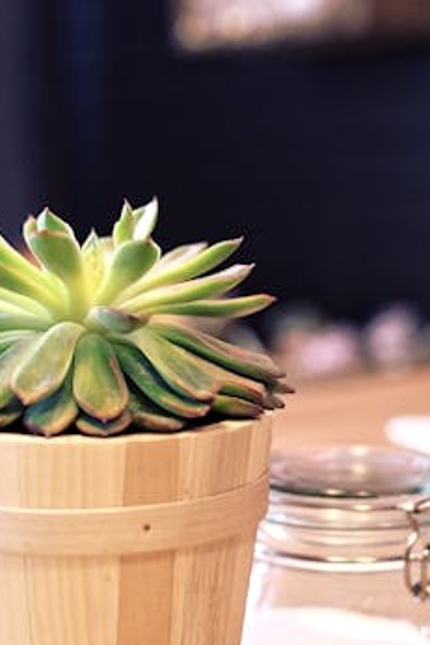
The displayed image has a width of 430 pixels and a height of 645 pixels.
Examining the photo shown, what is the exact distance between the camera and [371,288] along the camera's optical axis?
3.38 meters

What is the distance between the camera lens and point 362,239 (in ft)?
11.1

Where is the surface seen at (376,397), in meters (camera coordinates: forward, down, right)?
(2.05, 0.10, 0.22)

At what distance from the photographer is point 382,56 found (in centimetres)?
329

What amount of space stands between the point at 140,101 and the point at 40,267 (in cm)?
321

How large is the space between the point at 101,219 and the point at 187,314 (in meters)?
3.27

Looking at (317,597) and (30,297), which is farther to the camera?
(317,597)

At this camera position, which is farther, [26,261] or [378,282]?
[378,282]

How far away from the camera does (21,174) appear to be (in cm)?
409

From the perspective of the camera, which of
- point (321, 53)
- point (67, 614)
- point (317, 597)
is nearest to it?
point (67, 614)

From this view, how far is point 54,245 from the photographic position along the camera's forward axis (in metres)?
0.71

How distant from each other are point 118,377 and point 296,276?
287cm

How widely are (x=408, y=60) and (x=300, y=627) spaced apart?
249 centimetres

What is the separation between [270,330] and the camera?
11.9 ft

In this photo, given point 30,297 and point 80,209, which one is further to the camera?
point 80,209

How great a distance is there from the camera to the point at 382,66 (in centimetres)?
329

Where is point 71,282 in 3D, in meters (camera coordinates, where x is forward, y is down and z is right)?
(0.72, -0.02, -0.07)

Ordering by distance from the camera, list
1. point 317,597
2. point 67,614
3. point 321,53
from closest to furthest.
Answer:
point 67,614 → point 317,597 → point 321,53

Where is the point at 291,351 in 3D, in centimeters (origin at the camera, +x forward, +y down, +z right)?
(317, 6, 16)

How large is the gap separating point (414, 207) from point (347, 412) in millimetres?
1419

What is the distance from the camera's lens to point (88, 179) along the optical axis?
408cm

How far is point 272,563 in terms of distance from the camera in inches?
35.6

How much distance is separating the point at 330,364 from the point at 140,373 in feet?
7.68
